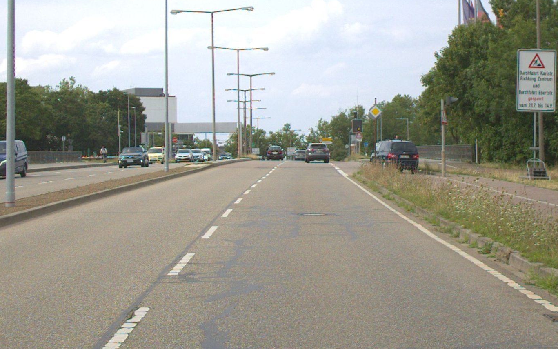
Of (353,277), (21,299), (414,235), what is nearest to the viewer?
(21,299)

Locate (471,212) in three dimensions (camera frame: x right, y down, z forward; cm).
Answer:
(308, 61, 2241)

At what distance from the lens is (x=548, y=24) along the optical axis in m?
73.9

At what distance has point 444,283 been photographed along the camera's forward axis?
1464cm

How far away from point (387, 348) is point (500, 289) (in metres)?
4.37

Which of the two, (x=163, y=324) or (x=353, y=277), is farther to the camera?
(x=353, y=277)

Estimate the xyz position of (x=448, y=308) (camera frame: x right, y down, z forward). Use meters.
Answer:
(1.51, 1.18, 12.44)

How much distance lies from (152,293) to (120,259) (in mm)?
3803

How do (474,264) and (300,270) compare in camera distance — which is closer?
(300,270)

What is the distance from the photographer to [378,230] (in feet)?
76.3

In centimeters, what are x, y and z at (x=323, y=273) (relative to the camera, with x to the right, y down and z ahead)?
(50, 109, 1557)

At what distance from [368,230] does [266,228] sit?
1.70 meters

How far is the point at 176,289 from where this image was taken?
13.8 meters

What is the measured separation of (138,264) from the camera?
1649 centimetres

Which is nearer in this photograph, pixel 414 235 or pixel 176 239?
pixel 176 239

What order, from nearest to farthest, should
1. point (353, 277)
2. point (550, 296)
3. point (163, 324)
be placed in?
point (163, 324)
point (550, 296)
point (353, 277)

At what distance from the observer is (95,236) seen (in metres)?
21.0

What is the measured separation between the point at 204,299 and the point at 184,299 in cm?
18

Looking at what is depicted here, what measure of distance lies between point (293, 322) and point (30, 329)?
2.11 meters

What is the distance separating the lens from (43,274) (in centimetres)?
1513

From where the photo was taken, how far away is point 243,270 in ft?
52.1

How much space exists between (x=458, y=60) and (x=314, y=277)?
216 feet

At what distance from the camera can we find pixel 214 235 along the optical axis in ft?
70.2
